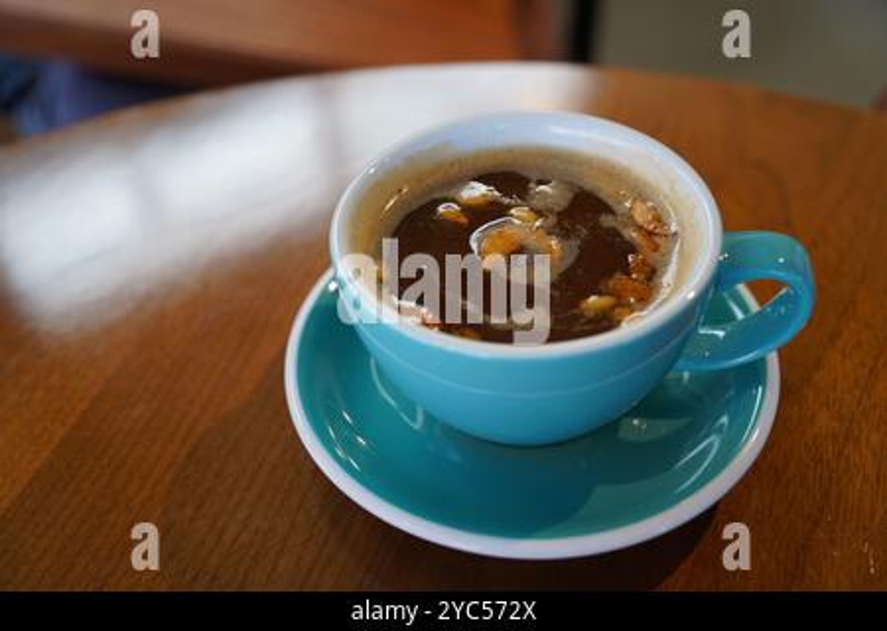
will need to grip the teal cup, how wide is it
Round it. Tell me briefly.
Probably around 9 cm.
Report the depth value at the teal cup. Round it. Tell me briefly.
The teal cup sits about 38 cm away.
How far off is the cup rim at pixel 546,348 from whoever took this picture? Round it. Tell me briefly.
It's roughly 37 cm from the lens.
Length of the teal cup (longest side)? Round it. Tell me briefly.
Somewhere around 14 cm.
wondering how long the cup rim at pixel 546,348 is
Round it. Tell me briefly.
11 cm end to end.
